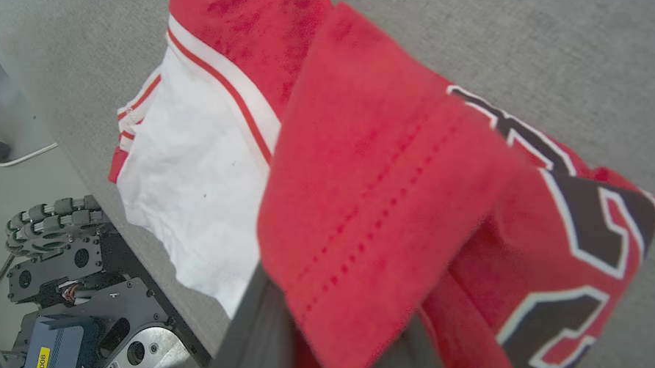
Input: How far are the yellow sticker at (x=42, y=361) and point (x=610, y=109) from each other?
(a) 13.2 inches
(b) 24.8 inches
Output: b
Input: Range to the yellow sticker at (x=42, y=361)?
(a) 17.8 inches
(b) 37.9 inches
(c) 80.6 inches
Output: a
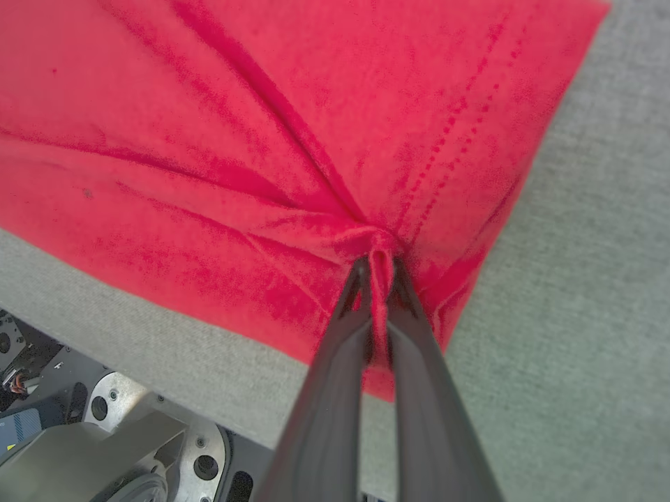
Input: How far are point (x=121, y=307) and the red fabric at (x=209, y=104) from each other?
(a) 3.4 inches
(b) 12.6 inches
(c) 6.5 inches
Output: a
Input: Range to the red fabric at (x=209, y=104)?
(a) 2.5 inches
(b) 4.5 inches
Output: b
